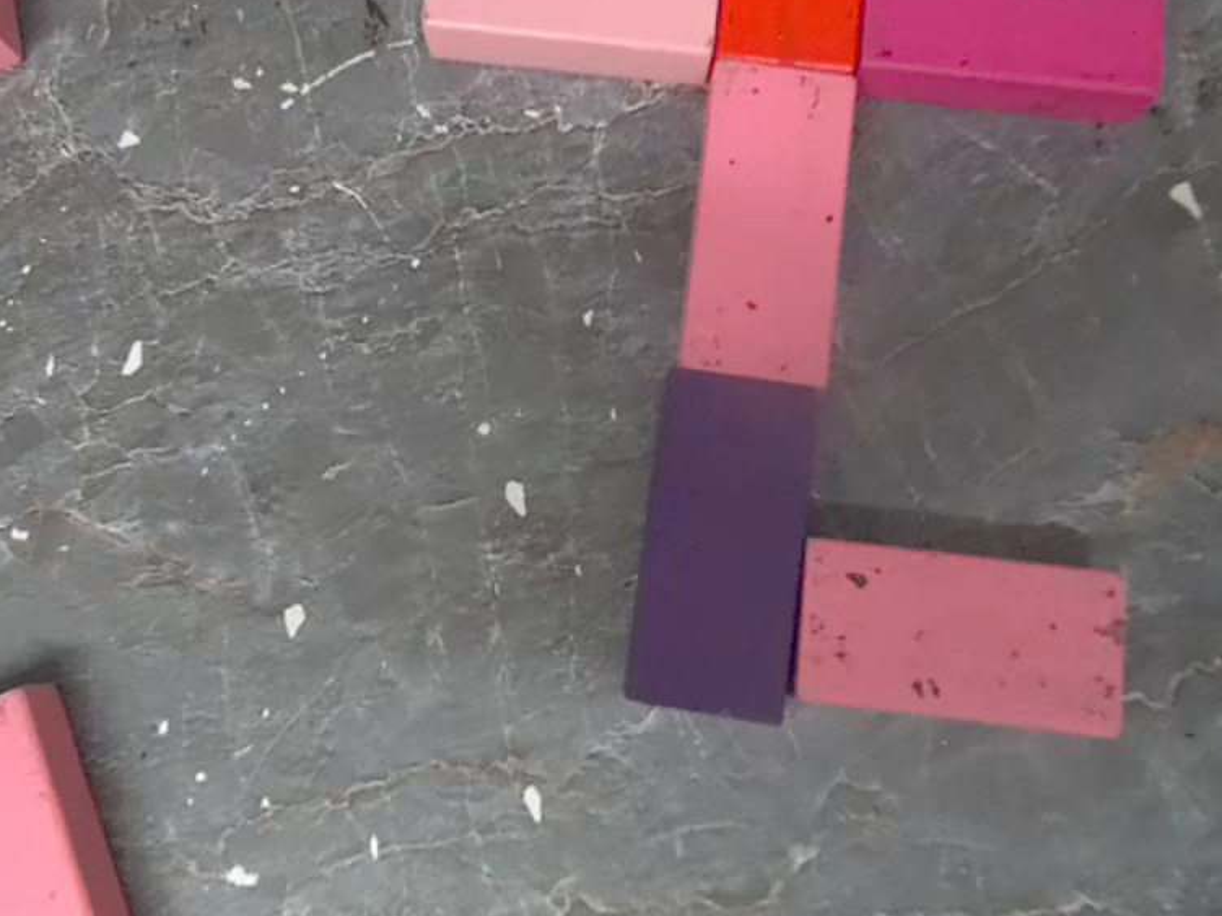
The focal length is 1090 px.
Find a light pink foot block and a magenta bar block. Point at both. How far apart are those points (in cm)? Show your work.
Light pink foot block: at (960, 635), depth ≈ 20.5 cm
Magenta bar block: at (1014, 25), depth ≈ 22.1 cm
Difference across the image ≈ 11.3 cm
Depth difference = 22.1 − 20.5 = 1.6 cm
Straight-line distance = √(difference across the image² + depth difference²) = √(11.3² + 1.6²) = 11.4 cm
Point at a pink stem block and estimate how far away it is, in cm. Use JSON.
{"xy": [765, 228], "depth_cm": 21.5}
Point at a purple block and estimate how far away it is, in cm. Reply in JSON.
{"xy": [724, 550], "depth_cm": 20.8}
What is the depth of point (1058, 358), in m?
0.23
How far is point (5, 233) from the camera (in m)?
0.23
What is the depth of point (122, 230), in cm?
23.4
